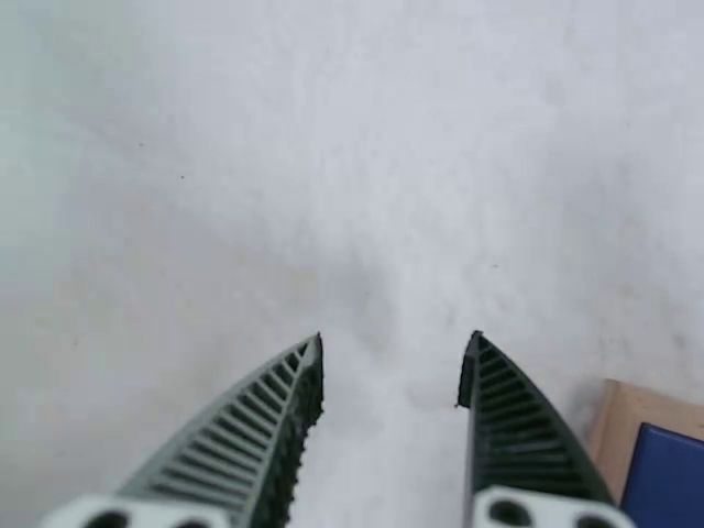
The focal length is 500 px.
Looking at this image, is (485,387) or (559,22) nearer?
(485,387)

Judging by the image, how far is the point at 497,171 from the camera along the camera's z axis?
151 millimetres

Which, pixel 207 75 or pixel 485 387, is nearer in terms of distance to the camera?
pixel 485 387

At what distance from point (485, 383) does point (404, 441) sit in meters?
0.05

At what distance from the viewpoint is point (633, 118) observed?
5.97 inches

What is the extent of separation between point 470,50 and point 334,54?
0.135 feet

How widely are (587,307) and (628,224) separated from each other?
0.091 feet

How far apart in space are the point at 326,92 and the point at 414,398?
0.10 meters

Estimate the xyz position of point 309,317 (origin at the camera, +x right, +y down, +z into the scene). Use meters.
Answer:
(-0.009, 0.018, 0.148)

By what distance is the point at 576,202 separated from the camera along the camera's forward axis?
0.493ft

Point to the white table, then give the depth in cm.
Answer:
(330, 165), 15.1 cm

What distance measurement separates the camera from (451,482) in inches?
5.71

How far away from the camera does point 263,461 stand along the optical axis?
0.09 m

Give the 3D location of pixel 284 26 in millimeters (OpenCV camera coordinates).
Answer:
(-17, -70, 153)

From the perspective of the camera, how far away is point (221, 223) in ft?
0.49

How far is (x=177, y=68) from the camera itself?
152mm

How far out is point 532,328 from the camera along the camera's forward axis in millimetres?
148
